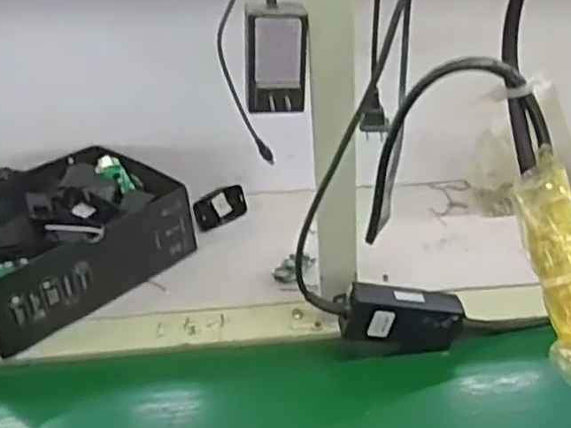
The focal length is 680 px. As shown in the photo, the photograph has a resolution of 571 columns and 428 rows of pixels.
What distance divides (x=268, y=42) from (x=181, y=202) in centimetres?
30.9

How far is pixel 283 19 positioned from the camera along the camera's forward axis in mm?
525

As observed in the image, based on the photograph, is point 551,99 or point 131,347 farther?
point 551,99

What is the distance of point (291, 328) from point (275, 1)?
33.6 centimetres

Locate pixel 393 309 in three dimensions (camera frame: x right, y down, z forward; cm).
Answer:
(10.2, 9.0, 63.9)

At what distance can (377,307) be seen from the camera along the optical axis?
0.64 meters

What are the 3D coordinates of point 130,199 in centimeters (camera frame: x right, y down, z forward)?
(-17.9, -1.8, 82.5)

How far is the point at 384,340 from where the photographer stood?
2.152ft

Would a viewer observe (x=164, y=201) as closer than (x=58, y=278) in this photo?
No

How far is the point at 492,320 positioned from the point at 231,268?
301 millimetres

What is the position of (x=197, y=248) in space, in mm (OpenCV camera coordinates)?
(-104, 41, 844)

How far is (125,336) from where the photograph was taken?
72.5 cm

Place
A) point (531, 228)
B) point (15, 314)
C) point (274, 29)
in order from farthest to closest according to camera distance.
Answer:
point (15, 314) > point (274, 29) > point (531, 228)

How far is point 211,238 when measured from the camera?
2.809 ft

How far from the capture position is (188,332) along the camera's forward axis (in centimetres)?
71.9

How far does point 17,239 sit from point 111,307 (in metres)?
0.12

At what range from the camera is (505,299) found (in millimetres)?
757

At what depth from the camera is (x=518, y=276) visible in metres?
0.77

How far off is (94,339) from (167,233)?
13.8 centimetres

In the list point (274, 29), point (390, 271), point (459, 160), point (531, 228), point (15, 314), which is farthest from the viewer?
point (459, 160)

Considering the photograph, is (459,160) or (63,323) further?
(459,160)

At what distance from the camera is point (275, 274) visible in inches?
30.18

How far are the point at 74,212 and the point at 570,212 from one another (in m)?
0.65
